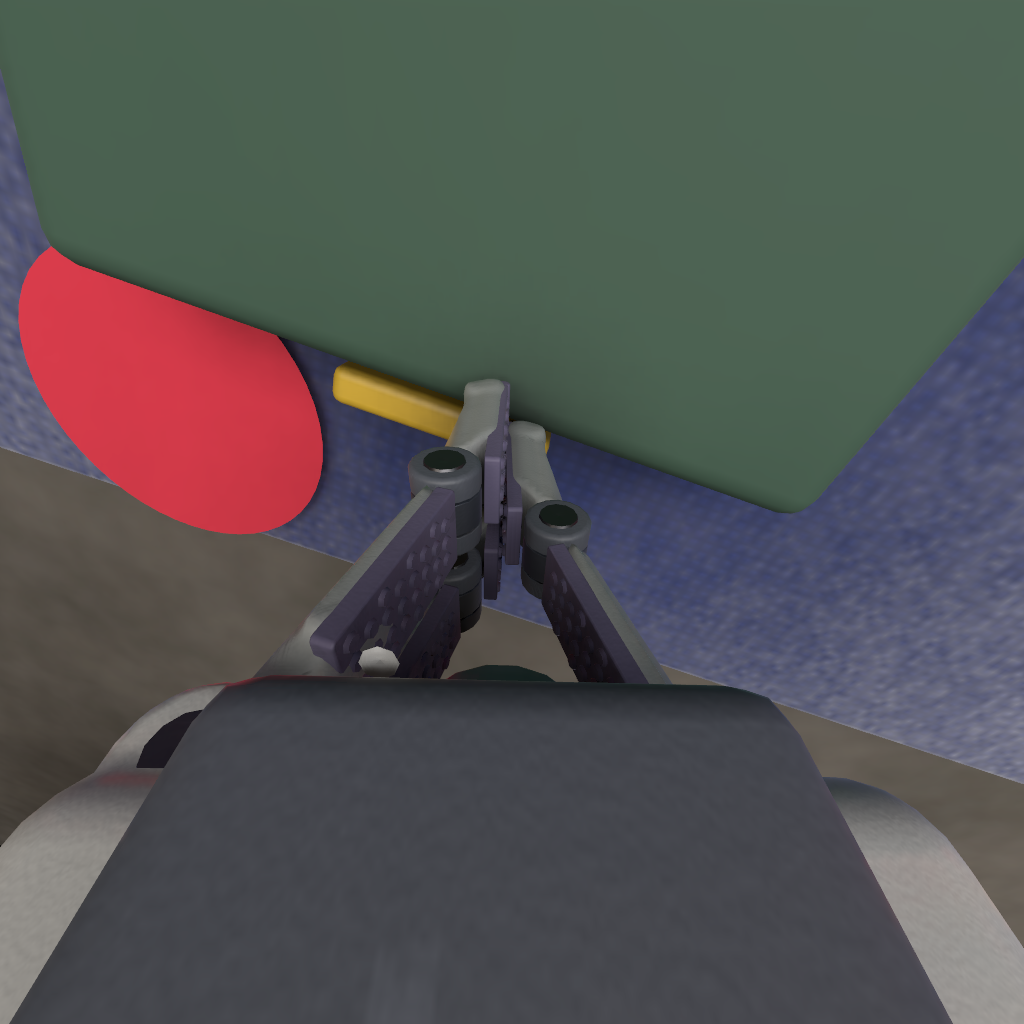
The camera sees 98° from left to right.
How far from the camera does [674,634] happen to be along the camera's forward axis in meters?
0.280

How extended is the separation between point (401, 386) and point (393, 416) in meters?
0.011

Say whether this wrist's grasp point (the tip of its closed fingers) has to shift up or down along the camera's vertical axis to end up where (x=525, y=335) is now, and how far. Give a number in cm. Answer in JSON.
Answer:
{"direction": "up", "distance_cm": 3.8}

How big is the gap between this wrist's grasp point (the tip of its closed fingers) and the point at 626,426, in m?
0.041

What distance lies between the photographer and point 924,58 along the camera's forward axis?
0.088m

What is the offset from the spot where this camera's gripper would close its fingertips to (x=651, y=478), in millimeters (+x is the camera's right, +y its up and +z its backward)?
(73, 5, -92)

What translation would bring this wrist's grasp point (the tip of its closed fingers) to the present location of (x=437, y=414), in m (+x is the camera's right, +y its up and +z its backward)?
(-0.024, 0.022, -0.021)

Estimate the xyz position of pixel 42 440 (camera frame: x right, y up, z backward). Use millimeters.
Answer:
(-284, 43, -265)

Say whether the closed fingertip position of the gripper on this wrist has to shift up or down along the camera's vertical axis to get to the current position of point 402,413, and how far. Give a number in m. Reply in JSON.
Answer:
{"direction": "up", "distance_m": 0.022}

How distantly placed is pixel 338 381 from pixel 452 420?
0.041m

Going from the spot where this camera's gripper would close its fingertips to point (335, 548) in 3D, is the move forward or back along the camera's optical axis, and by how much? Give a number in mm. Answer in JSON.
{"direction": "forward", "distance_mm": 148}

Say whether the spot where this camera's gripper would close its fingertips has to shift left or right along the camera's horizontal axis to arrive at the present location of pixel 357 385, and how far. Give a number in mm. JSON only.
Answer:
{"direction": "left", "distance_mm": 51}

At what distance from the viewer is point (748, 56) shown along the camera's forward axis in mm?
91

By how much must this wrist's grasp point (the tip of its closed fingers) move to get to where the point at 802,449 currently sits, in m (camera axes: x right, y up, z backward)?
(0.090, 0.006, 0.000)

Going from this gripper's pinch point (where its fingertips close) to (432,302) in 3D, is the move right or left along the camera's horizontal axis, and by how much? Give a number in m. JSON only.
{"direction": "left", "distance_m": 0.020}

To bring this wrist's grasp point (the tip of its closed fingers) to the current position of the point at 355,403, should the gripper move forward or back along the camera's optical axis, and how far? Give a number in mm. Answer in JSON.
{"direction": "forward", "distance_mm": 24}

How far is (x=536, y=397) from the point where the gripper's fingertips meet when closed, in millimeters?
25

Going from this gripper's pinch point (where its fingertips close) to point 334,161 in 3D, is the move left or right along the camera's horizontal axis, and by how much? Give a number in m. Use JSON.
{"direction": "left", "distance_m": 0.042}

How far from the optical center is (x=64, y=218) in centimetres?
12.6
